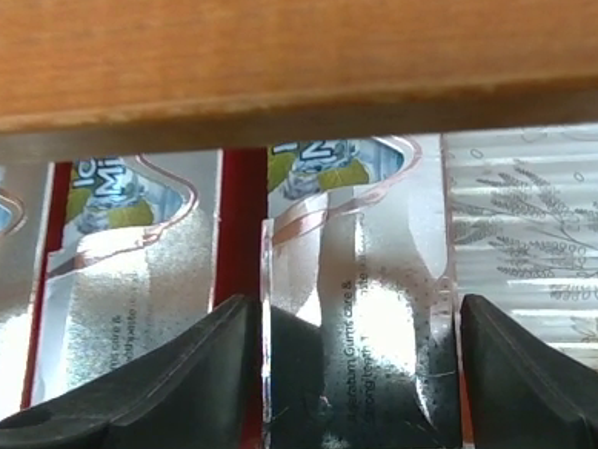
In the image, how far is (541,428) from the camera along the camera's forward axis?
0.080 metres

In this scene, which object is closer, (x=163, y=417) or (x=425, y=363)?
(x=163, y=417)

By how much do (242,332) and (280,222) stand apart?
27 millimetres

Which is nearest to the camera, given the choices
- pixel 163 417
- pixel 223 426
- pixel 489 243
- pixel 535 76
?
pixel 535 76

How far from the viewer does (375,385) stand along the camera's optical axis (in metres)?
0.128

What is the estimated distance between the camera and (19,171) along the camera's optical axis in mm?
170

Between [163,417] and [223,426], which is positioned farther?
[223,426]

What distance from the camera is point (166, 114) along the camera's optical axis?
5.1 centimetres

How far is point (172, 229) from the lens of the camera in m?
0.153

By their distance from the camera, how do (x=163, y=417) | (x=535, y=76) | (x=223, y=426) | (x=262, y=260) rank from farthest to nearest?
(x=262, y=260) → (x=223, y=426) → (x=163, y=417) → (x=535, y=76)

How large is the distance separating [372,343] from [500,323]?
1.11 inches

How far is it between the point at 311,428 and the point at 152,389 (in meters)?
0.049

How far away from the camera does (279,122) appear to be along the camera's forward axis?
0.051 metres

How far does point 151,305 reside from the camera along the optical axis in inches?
5.90

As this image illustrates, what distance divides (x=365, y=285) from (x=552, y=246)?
0.086 meters

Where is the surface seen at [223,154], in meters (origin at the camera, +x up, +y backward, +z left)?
(0.018, -0.156, 0.019)

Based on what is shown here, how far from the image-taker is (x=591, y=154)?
0.191 m

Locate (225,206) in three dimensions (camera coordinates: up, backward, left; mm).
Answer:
(4, -153, 18)

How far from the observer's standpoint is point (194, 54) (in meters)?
0.051

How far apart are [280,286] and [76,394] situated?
0.057 metres

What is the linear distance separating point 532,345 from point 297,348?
0.052m

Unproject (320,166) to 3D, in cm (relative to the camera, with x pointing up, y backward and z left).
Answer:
(1.4, -14.6, -0.5)

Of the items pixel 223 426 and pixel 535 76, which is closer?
pixel 535 76
